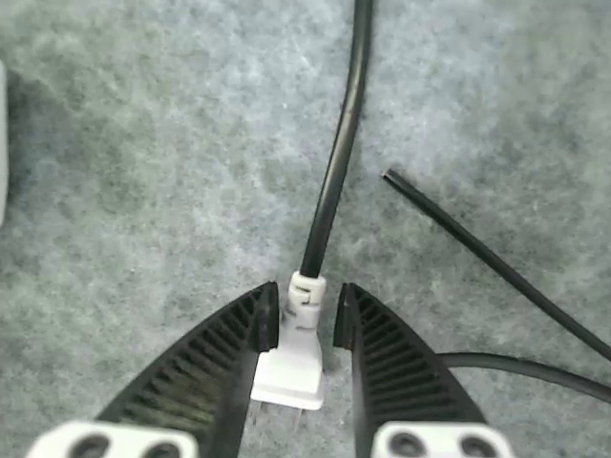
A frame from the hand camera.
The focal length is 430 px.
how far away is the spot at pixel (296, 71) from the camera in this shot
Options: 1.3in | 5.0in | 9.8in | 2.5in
5.0in
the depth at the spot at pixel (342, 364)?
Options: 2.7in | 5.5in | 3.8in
5.5in
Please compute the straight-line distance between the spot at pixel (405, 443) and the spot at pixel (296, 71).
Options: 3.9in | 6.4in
3.9in
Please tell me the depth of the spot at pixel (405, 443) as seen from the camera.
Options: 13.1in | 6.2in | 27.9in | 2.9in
2.9in
